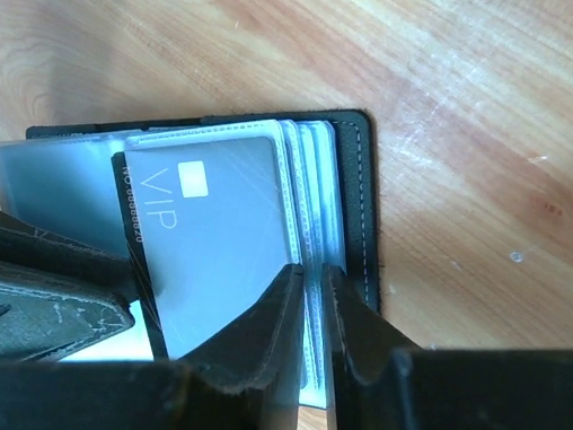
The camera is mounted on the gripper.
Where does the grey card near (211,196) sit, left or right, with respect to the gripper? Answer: left
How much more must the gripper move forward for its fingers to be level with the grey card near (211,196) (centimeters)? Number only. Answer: 2.0
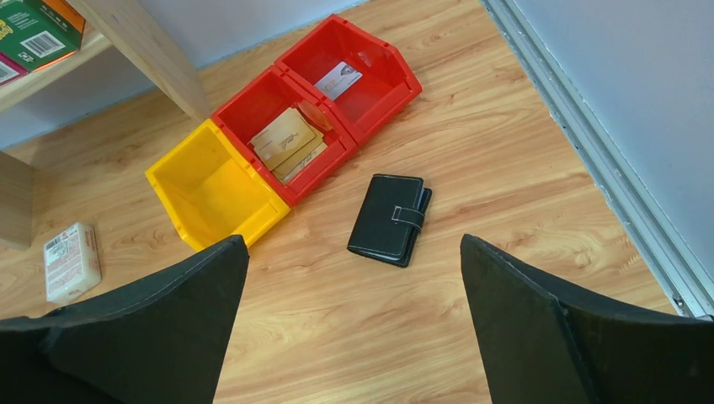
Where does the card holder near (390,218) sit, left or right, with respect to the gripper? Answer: right
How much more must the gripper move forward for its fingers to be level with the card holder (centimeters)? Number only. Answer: 17.7
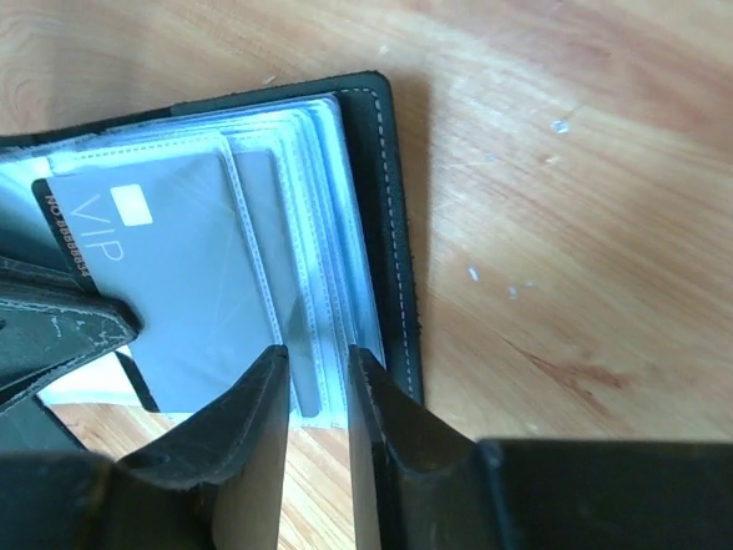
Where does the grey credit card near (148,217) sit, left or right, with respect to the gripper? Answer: left
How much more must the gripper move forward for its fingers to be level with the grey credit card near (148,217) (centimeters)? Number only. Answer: 2.4
